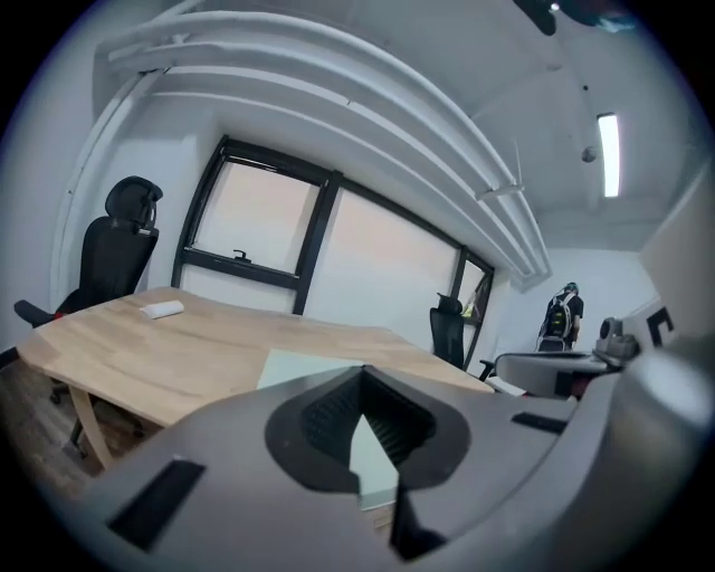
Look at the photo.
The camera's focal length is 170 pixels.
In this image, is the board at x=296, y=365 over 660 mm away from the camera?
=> No.
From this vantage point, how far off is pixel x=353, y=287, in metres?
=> About 1.318 m.
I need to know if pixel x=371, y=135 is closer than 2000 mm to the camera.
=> Yes.
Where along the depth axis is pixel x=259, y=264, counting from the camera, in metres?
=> About 1.030 m.
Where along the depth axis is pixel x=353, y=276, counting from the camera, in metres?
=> About 1.306 m.
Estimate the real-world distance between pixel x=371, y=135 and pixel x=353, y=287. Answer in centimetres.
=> About 110.0 cm.
